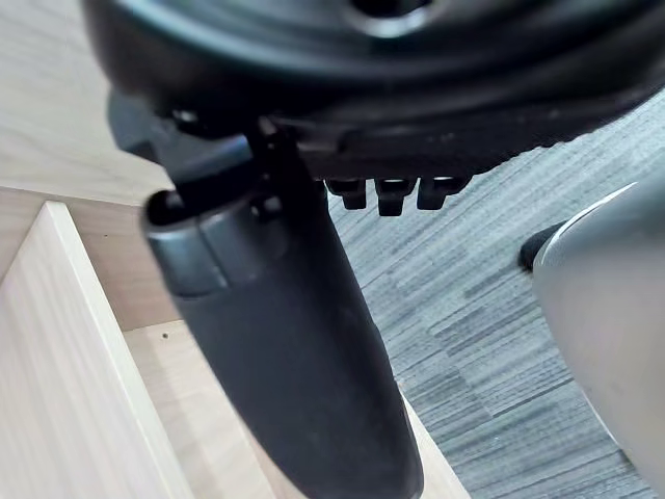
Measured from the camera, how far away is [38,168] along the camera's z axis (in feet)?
0.90

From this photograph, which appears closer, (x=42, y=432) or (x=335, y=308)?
(x=335, y=308)

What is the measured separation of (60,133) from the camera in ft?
0.88

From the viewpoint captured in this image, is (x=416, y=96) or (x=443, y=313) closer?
(x=416, y=96)

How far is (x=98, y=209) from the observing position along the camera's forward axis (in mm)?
342

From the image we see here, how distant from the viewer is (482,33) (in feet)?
0.13

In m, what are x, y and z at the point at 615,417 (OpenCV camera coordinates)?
(0.157, 0.094, 0.175)

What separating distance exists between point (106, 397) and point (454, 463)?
0.59 metres

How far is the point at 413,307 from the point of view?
613 millimetres

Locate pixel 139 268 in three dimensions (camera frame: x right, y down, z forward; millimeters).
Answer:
(-294, 25, 462)

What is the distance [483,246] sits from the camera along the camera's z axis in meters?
0.56

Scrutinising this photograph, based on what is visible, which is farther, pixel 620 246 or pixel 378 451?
pixel 620 246

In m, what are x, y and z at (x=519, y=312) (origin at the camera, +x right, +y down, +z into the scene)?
(0.307, 0.103, 0.535)

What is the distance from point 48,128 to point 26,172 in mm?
46

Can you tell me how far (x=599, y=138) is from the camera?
484 millimetres

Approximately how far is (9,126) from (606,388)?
0.45m

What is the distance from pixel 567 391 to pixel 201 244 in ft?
2.12

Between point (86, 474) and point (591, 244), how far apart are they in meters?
0.44

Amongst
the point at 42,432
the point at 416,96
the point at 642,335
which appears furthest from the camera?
the point at 42,432

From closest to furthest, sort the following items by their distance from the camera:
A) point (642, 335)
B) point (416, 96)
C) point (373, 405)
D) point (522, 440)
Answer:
point (416, 96)
point (373, 405)
point (642, 335)
point (522, 440)

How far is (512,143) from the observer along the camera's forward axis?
0.197 ft

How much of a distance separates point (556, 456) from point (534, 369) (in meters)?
0.15

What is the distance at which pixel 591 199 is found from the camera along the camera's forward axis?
48.9 cm
